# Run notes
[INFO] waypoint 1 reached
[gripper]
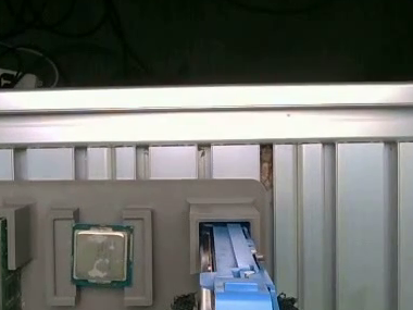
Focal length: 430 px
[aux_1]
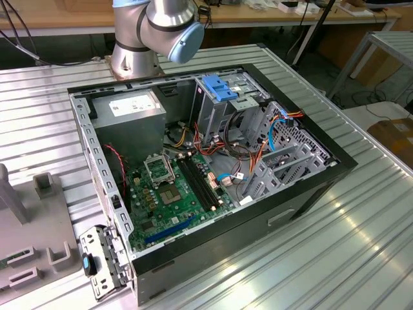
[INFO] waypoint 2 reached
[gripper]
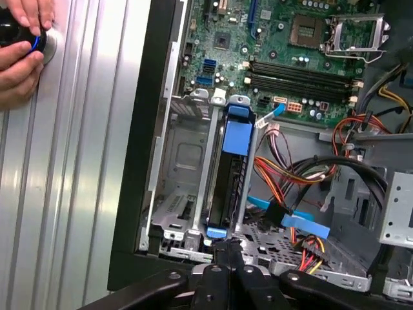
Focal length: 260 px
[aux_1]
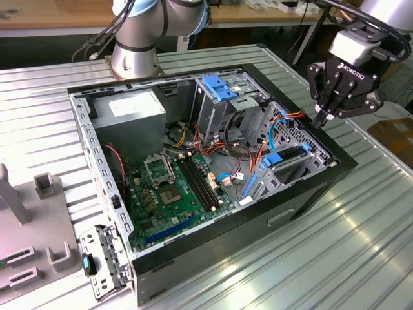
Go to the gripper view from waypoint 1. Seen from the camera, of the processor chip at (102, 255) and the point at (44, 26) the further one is the point at (44, 26).
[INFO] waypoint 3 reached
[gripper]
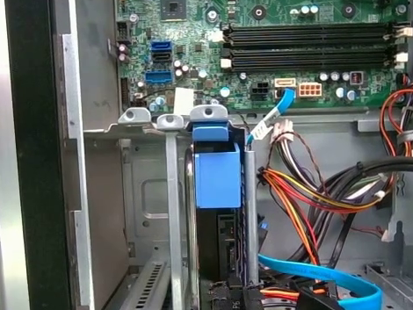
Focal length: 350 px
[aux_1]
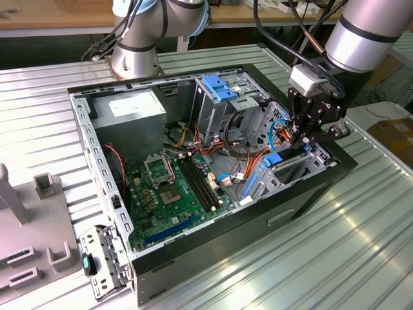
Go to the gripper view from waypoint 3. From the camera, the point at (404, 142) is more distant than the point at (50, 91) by 13.3 cm.
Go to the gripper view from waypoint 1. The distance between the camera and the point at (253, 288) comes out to 13.8 cm.
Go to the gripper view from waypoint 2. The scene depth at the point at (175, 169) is 37.0 cm.
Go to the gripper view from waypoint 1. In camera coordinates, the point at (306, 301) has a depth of 27.8 cm.
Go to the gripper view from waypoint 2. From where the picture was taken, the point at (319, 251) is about 20.4 cm away.
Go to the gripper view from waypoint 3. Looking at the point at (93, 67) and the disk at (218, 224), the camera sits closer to the disk at (218, 224).
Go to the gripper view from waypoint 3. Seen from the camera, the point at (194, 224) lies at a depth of 17.0 cm.
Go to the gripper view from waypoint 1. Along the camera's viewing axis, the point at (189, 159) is 27.4 cm out.
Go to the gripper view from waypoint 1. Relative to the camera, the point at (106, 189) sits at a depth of 26.6 cm.
